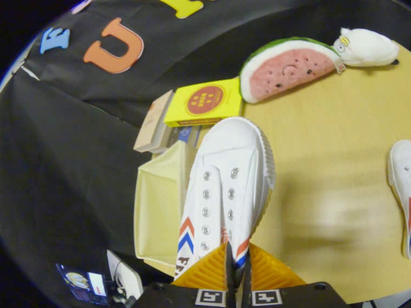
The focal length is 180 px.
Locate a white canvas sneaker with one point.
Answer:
(227, 185)

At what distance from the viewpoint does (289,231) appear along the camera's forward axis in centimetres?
27.7

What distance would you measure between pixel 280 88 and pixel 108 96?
96.6 cm

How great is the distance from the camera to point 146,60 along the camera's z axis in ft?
2.209

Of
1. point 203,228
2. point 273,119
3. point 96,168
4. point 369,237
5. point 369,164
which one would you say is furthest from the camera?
point 96,168

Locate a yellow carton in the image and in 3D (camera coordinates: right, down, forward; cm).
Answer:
(205, 101), at (-0.5, -19.5, 54.6)

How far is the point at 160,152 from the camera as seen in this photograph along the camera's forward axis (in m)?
0.706

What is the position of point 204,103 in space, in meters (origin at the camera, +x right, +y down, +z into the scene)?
(-0.010, -0.186, 0.545)

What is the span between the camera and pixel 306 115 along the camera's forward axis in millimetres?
357

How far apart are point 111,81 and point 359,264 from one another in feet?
4.053

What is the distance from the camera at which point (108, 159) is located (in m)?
0.999

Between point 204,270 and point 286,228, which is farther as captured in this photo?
point 286,228

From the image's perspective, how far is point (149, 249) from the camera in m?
0.354

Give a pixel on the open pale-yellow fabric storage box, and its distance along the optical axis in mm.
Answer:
(159,207), 438 mm

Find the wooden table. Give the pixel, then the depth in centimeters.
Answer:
(341, 147), 26.7 centimeters

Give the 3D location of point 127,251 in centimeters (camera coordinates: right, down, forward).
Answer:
(-59.8, 73.5, 94.3)

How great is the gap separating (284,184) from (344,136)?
0.176 metres

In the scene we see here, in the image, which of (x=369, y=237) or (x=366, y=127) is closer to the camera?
(x=369, y=237)

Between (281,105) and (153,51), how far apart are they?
62.7 cm

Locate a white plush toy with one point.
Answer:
(366, 46)

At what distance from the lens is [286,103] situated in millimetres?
413

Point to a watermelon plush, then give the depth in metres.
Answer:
(290,68), 0.340 metres

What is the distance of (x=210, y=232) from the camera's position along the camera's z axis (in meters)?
0.130
